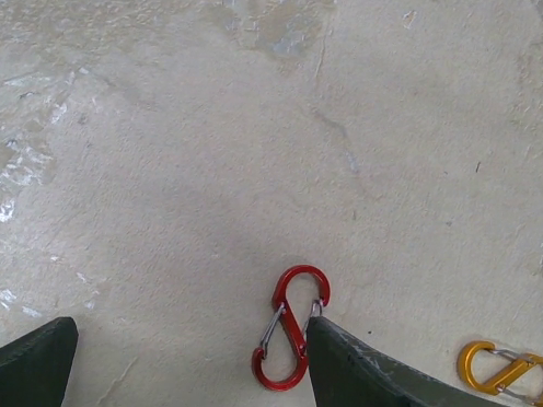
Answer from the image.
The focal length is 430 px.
Input: Which direction, left or right as seen in the image, should the red clip be nudged to get it closer to the orange S-clip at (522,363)?
Output: Right
Input: Would a person facing the camera need to reach to their left to get the orange S-clip?
Output: Yes
